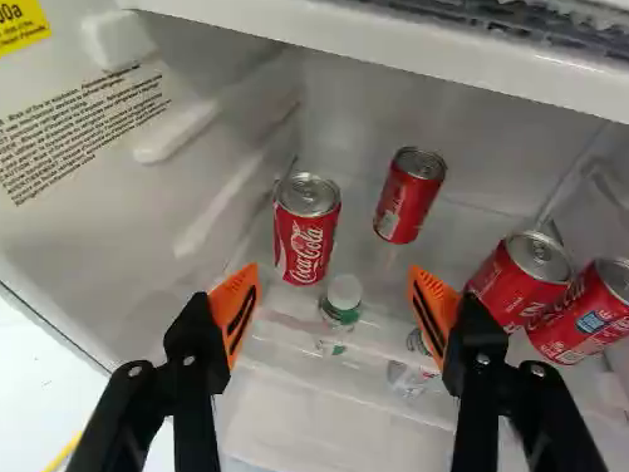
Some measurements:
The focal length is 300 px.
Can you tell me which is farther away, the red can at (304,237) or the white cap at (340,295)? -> white cap
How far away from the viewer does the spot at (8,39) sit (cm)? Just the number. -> 9.7
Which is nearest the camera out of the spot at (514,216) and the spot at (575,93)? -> spot at (575,93)
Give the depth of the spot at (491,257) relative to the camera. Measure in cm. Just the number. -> 24.3
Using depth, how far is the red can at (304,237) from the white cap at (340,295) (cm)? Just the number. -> 12.3
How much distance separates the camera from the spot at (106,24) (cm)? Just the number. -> 12.2
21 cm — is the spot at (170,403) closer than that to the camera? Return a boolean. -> true
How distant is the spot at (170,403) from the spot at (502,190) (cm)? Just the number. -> 45.1
